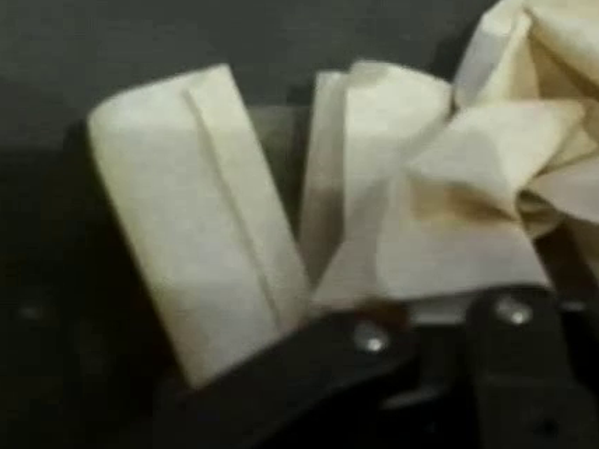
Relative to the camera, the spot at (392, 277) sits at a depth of 0.141 metres.
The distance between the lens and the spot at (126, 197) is 0.168 metres.
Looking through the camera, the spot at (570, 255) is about 0.149 metres away.
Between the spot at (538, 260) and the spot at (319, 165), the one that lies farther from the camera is the spot at (319, 165).
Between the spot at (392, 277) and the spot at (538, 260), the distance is 0.020 metres.
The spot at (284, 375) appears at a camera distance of 0.112 metres.
